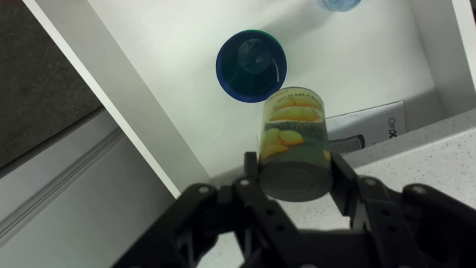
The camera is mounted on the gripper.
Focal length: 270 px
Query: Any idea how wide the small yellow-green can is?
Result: 4.0 centimetres
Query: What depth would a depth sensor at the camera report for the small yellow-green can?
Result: 14.4 centimetres
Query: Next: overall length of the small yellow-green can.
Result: 7.3 centimetres
